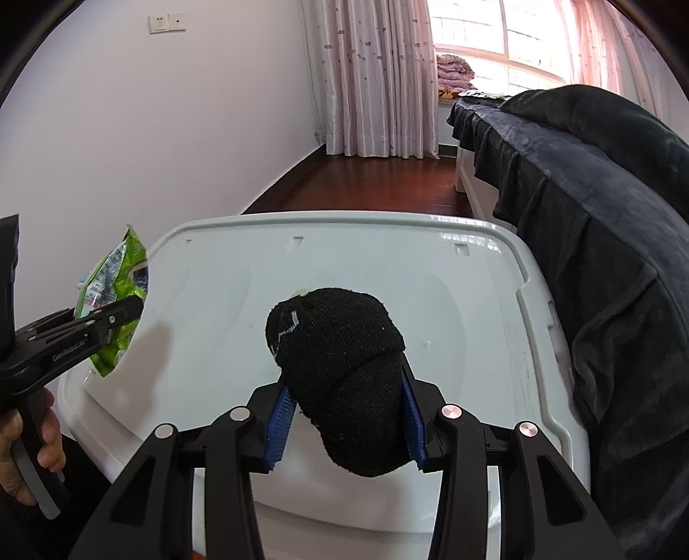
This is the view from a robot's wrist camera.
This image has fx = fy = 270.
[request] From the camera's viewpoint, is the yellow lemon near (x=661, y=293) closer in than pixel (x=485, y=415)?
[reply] This photo doesn't show any yellow lemon.
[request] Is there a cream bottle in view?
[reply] no
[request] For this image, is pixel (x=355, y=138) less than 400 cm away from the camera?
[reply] yes
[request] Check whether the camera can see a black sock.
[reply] yes
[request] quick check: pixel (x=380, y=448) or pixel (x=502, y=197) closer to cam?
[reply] Pixel (x=380, y=448) is closer to the camera.
